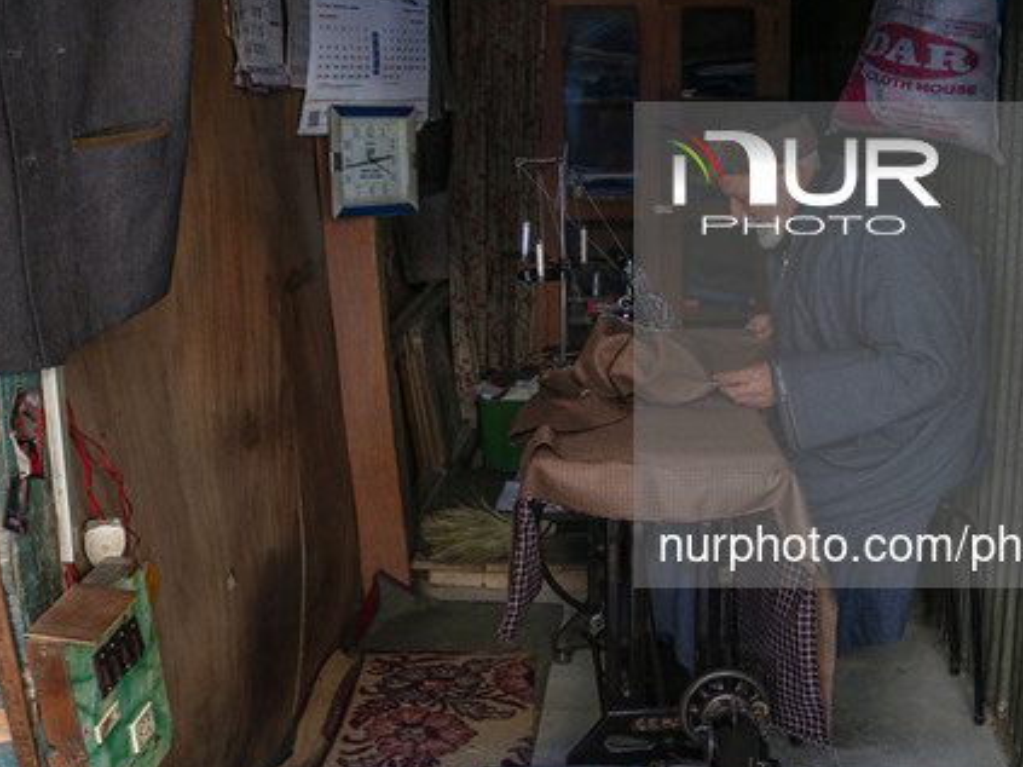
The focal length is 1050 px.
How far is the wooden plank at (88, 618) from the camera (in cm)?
208.4
